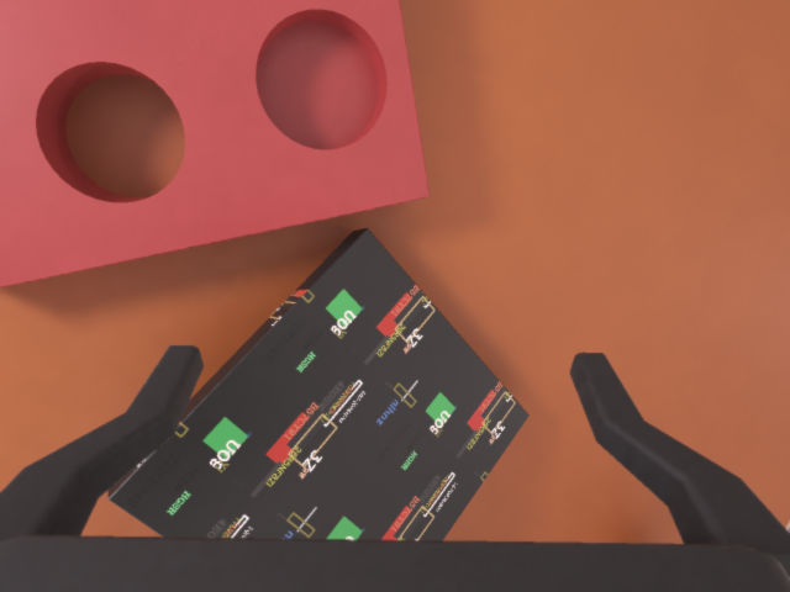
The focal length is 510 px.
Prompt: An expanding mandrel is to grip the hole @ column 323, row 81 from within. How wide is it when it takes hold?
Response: about 0.053 meters

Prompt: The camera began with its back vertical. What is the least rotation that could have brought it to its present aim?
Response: about 70 deg

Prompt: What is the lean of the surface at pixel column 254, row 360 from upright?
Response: about 71 deg

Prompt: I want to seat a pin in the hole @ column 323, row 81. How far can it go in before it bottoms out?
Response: about 0.017 meters

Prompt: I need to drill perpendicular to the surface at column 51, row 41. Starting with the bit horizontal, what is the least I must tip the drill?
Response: about 90 deg

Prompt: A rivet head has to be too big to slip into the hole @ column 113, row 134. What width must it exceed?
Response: about 0.051 meters

